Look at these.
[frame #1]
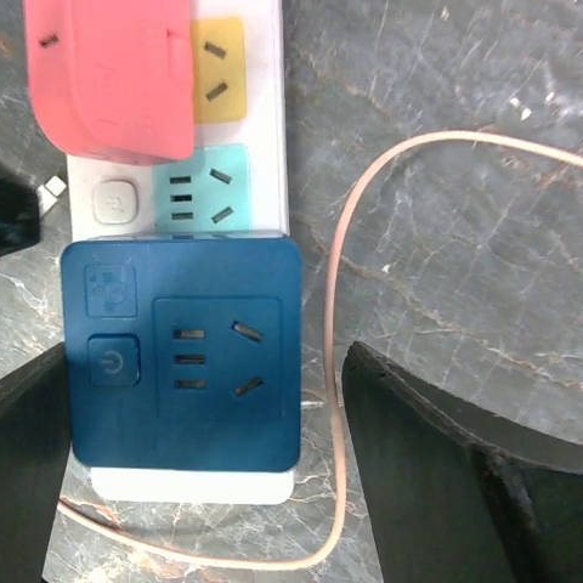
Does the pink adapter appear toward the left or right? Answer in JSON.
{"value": "left"}

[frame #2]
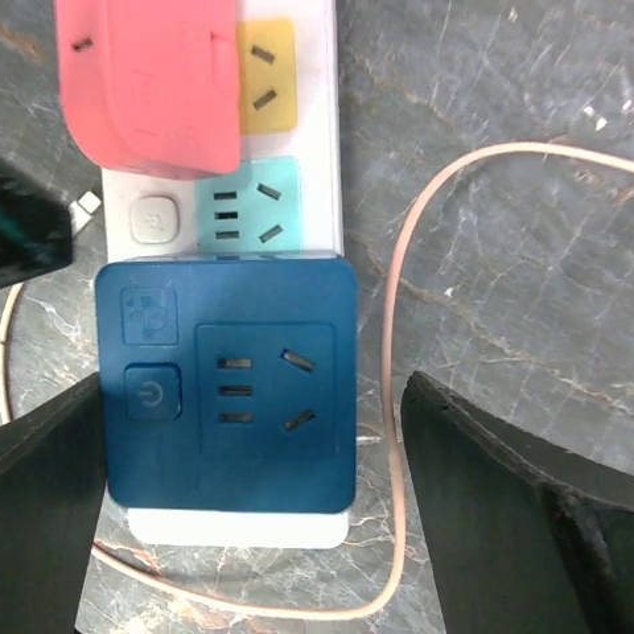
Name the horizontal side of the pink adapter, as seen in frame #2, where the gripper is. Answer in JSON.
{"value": "right"}

